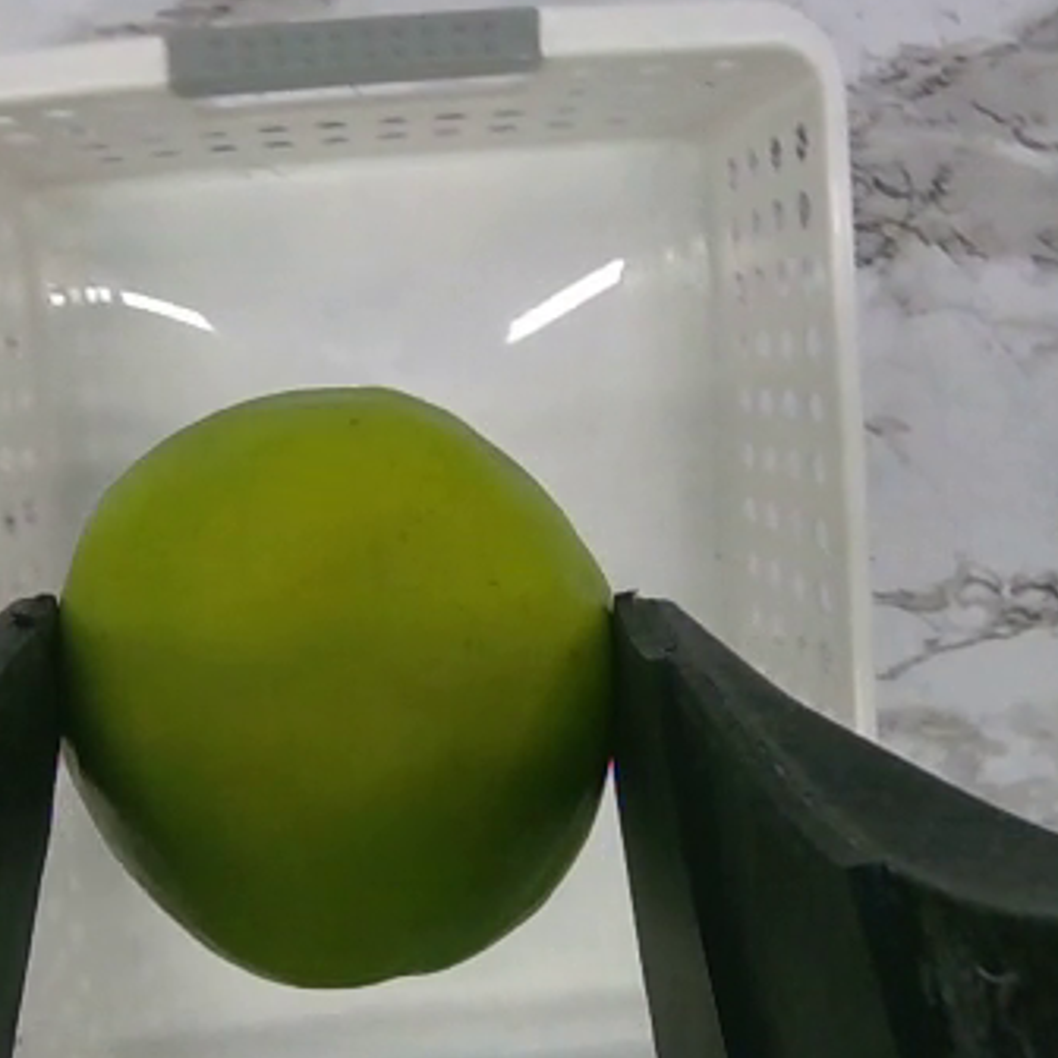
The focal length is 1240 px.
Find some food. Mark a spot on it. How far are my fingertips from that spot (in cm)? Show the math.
Where the fingertips would meet: pixel (360, 631), depth ≈ 14.9 cm
Food: pixel (341, 618), depth ≈ 12.6 cm
Ahead = object depth − fingertip depth = 12.6 − 14.9 = -2.3 cm
Right of the fingertips ≈ -0.1 cm
Down from the fingertips ≈ -0.4 cm
Straight-line distance = √(ahead² + right² + down²) = √((-2.3)² + (-0.1)² + (-0.4)²) = 2.3 cm
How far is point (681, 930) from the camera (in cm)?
11.0
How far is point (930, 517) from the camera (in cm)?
35.8
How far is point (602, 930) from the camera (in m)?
0.36
